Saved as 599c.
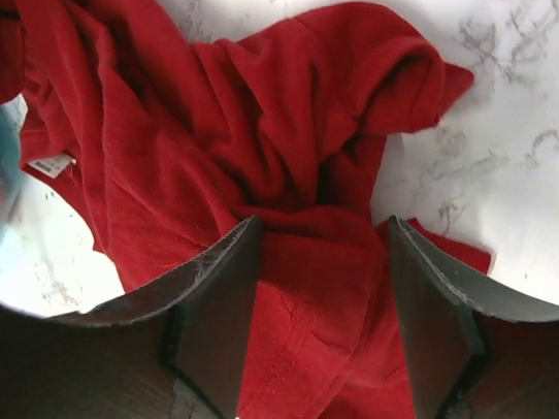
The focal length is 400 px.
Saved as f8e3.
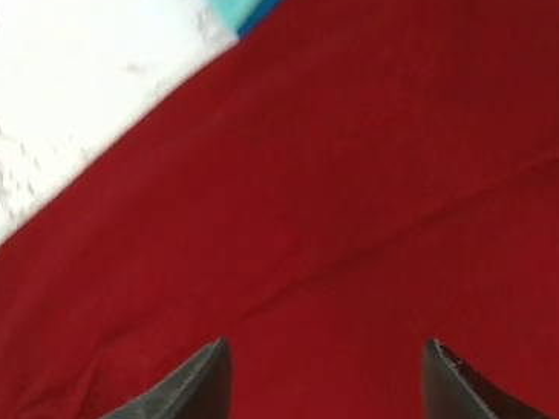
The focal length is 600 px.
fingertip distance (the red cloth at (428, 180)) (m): 0.141
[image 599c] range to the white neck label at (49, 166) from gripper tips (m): 0.244
